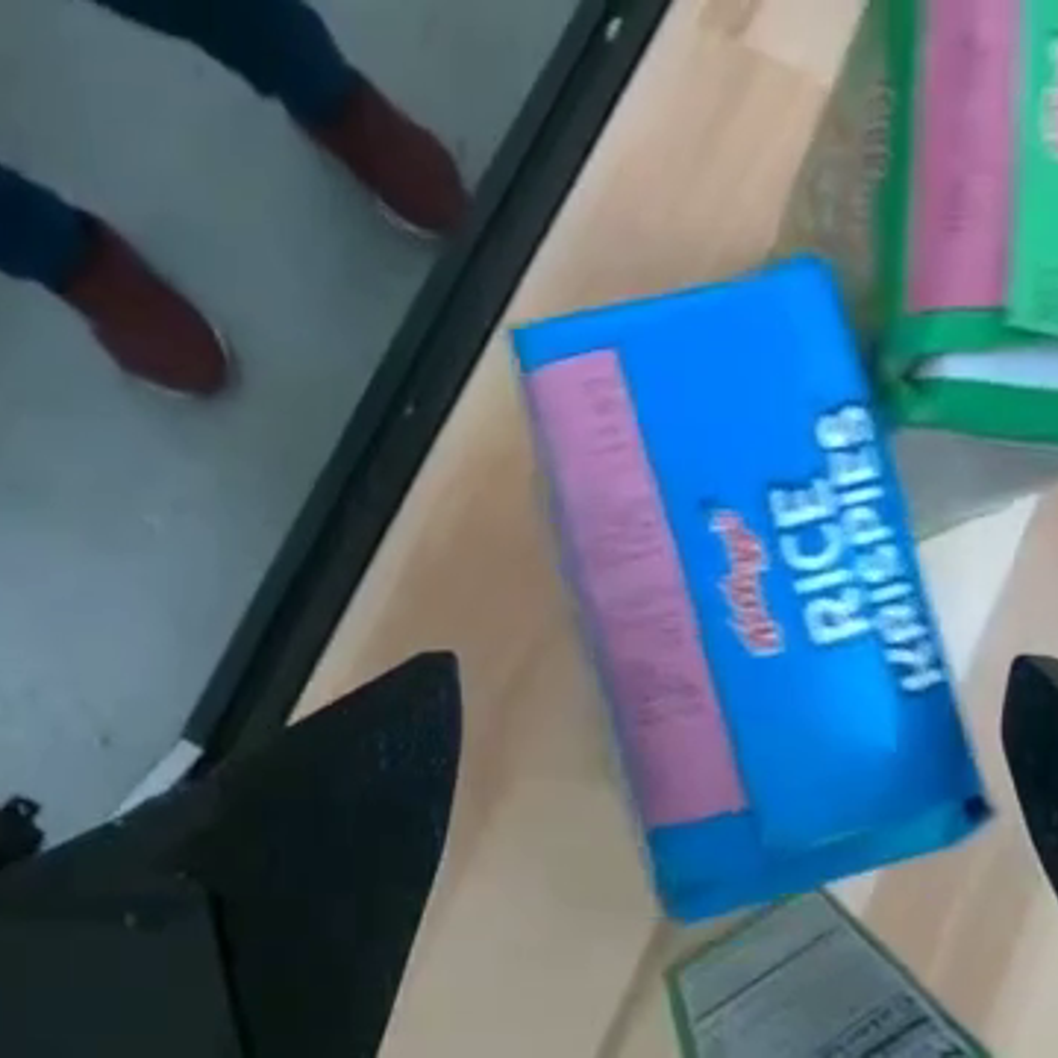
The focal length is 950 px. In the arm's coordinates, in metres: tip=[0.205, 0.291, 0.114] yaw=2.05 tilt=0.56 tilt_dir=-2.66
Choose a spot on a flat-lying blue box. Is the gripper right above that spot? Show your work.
Flat-lying blue box: at (756, 589)
Going straight down, the gripper lands at: (737, 693)
Gap right in the image ≈ 0.002 m
Gap up in the image ≈ 0.012 m
Image right, in the arm's axes = (cos(yaw), sin(yaw)) = (cos(2.05), sin(2.05)) = (-0.461, 0.887)
Image up, in the arm's axes = (-sin(yaw), cos(yaw)) = (-0.887, -0.461)
Move = gap right × image right + gap up × image up = 0.002 × (-0.461, 0.887) + 0.012 × (-0.887, -0.461) = (-0.012, -0.004) m
New position = tip + move = (0.205, 0.291) + (-0.012, -0.004) = (0.193, 0.287) m
Length of the move = √((-0.012)² + (-0.004)²) = 0.013 m
Lined up (within 0.02 m)? 0.013 < 0.02, so yes
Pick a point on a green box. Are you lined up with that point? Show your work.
Green box: at (1035, 210)
Going straight down, the gripper lands at: (737, 693)
Gap right in the image ≈ 0.035 m
Gap up in the image ≈ 0.057 m
Image right, in the arm's axes = (cos(yaw), sin(yaw)) = (cos(2.05), sin(2.05)) = (-0.461, 0.887)
Image up, in the arm's axes = (-sin(yaw), cos(yaw)) = (-0.887, -0.461)
Move = gap right × image right + gap up × image up = 0.035 × (-0.461, 0.887) + 0.057 × (-0.887, -0.461) = (-0.067, 0.005) m
New position = tip + move = (0.205, 0.291) + (-0.067, 0.005) = (0.138, 0.296) m
Length of the move = √((-0.067)² + 0.005²) = 0.067 m
Lined up (within 0.02 m)? 0.067 ≥ 0.02, so no
